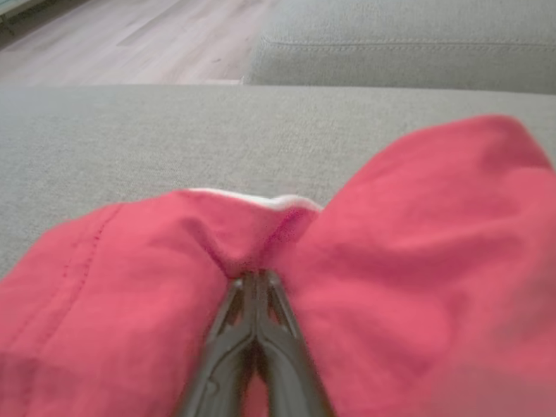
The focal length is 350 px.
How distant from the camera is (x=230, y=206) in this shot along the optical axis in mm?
100

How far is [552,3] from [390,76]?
0.17m

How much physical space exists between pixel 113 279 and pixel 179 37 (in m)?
1.69

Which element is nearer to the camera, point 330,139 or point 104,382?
point 104,382

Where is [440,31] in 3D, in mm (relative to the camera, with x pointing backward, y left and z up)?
(-404, -172, 187)

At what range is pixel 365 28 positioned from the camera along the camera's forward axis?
42.5 centimetres

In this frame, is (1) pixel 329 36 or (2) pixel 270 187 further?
(1) pixel 329 36

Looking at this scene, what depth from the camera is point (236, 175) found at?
17.4 cm

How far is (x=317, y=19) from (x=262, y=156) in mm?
331

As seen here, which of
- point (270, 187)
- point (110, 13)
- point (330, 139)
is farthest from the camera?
point (110, 13)

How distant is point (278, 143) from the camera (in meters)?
0.20

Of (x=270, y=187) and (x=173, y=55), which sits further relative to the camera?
(x=173, y=55)

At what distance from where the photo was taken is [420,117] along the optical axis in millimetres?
207

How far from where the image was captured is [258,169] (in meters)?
0.18

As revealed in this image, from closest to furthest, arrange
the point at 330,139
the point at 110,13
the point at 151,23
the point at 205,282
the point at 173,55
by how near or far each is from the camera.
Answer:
the point at 205,282 → the point at 330,139 → the point at 173,55 → the point at 151,23 → the point at 110,13

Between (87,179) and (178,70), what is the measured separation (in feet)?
3.99

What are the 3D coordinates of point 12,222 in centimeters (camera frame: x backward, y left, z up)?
(-16.5, 13.4, -0.6)

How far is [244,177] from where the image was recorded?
173mm

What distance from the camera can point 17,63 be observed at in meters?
1.60

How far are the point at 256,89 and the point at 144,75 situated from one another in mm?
1200

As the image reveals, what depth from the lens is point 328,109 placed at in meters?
0.23

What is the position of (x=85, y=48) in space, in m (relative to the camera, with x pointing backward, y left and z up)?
(-1.607, 0.877, 0.727)

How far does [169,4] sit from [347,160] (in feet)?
7.15
